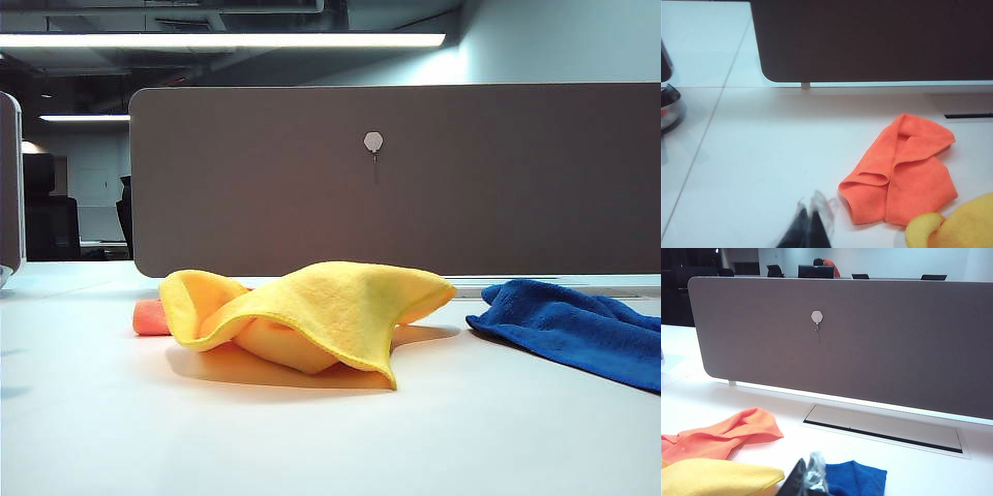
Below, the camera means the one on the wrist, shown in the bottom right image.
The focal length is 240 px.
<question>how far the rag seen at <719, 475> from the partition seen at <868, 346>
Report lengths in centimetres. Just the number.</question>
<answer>43.4</answer>
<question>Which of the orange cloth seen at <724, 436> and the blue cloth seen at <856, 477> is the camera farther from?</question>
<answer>orange cloth</answer>
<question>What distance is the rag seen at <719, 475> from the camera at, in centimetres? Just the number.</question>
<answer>35.9</answer>
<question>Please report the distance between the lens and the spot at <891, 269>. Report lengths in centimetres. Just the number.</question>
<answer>397.0</answer>
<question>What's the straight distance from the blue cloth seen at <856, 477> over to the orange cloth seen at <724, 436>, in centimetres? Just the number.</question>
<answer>29.4</answer>
